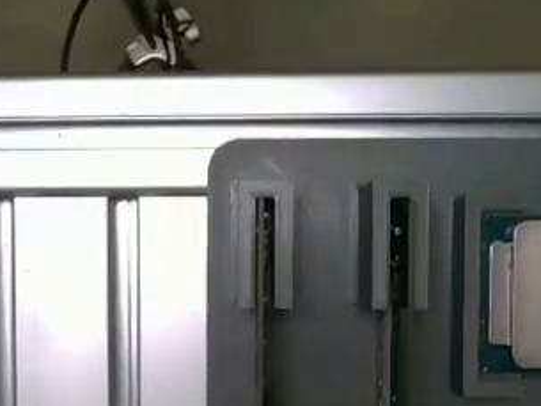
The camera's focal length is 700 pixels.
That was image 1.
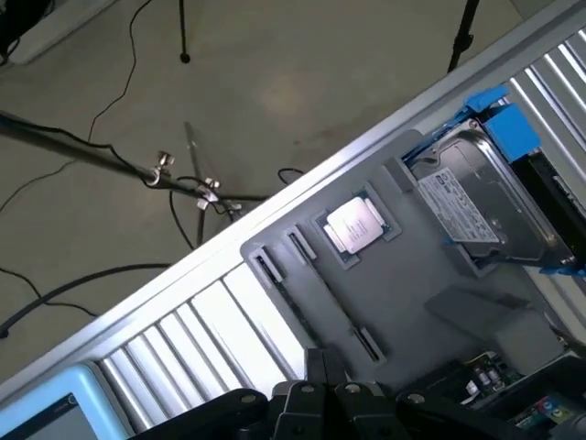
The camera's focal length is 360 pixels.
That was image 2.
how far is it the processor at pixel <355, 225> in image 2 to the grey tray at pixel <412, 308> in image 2 96 millimetres
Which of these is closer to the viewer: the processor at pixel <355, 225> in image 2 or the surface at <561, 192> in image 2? the surface at <561, 192> in image 2
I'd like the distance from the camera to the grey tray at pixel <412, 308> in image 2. 337 millimetres
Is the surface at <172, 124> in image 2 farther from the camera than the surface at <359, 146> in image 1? yes
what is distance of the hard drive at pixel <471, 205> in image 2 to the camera 247 millimetres
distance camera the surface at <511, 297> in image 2 328 millimetres
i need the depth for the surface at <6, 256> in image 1 215 millimetres
